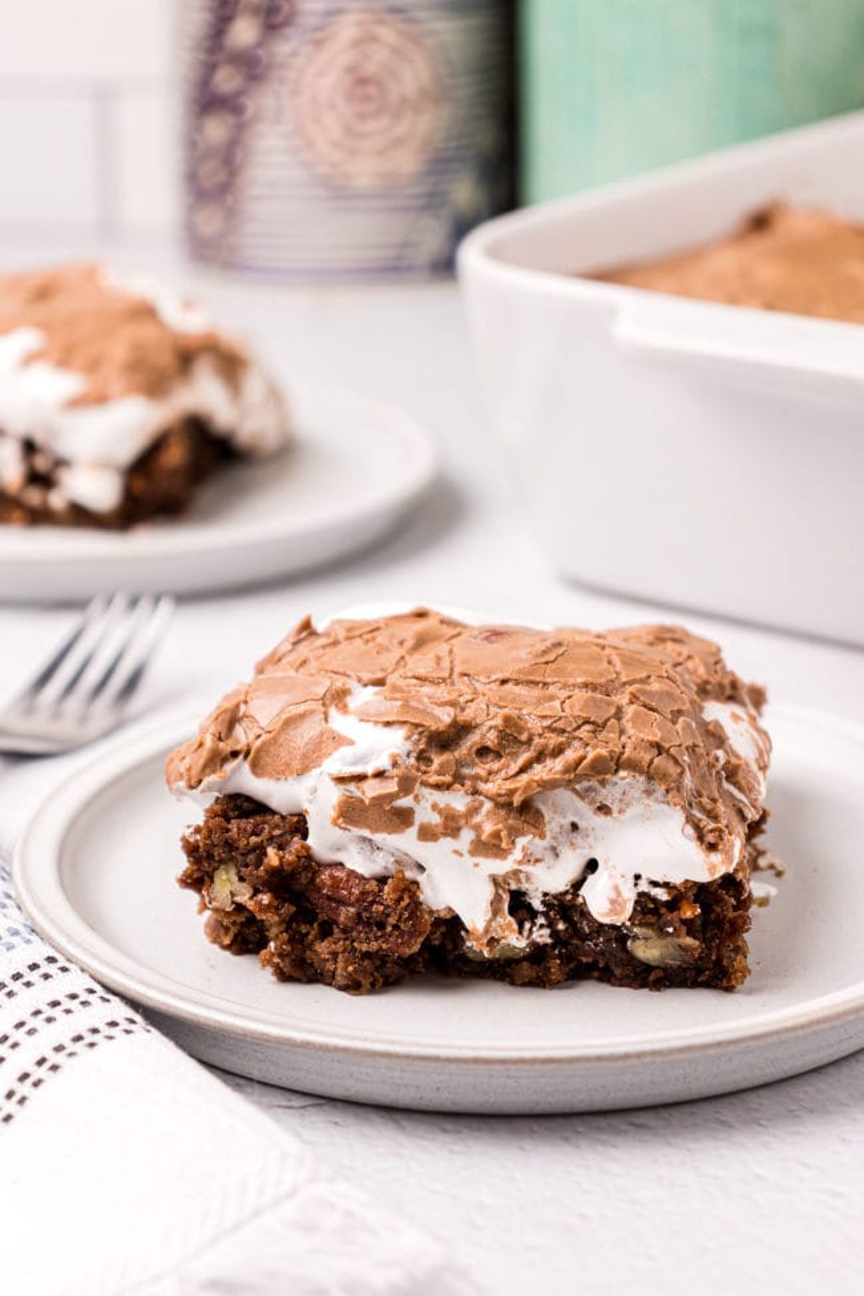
### If I'm looking through this camera, how far away is the slice of chocolate cake at pixel (480,806) (millimeters)? Number only.
366

### Give me the range from the camera to the spot at pixel (126,1041). Report lengths in millimeters. Number only.
346

### What's the depth of the spot at pixel (624,864) in this frame (millimeters)? Number only.
366

### Where along the depth axis is the spot at pixel (646,915), counting from the camera (millimeters)? Number only.
367

### How far away does the spot at pixel (222,940) sit from the point where this was shot (millimeters)? Number only.
378

